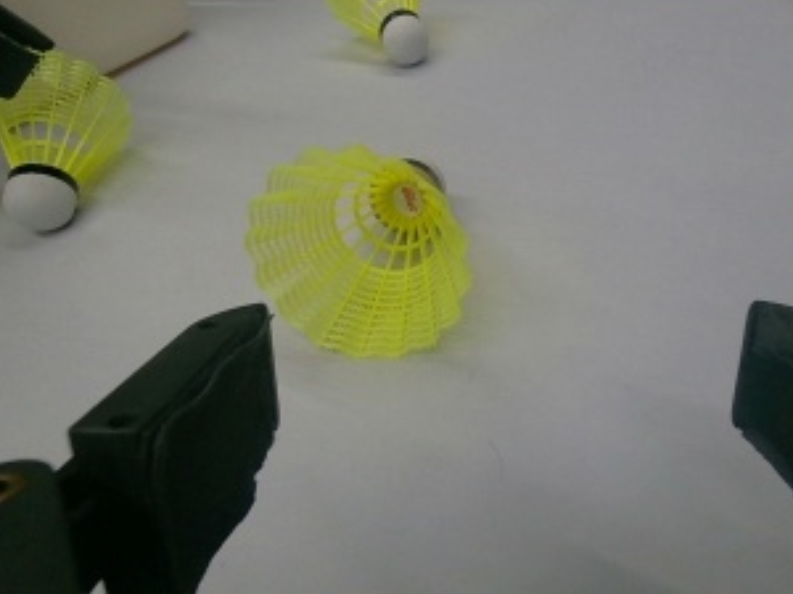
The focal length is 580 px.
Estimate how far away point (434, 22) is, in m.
0.389
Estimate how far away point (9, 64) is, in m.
0.226
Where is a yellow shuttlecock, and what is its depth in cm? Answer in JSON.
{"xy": [358, 244], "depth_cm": 19.9}
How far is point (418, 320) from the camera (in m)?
0.177
